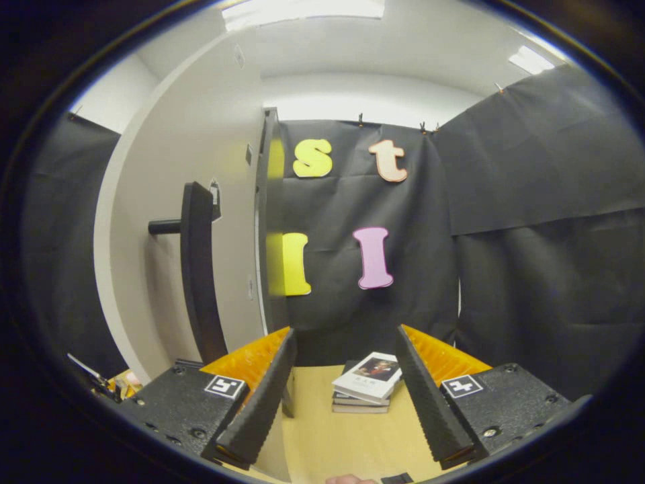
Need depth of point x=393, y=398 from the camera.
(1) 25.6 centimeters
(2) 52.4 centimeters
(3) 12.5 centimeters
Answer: (2) 52.4 centimeters
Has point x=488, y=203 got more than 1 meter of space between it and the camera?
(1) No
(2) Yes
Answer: (1) No
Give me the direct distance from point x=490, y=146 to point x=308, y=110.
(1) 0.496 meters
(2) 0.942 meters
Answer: (2) 0.942 meters
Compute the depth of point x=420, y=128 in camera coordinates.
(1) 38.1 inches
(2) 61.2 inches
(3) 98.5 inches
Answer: (1) 38.1 inches
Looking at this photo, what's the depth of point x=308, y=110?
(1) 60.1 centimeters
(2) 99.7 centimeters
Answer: (2) 99.7 centimeters
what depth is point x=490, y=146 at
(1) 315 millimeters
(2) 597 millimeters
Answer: (2) 597 millimeters
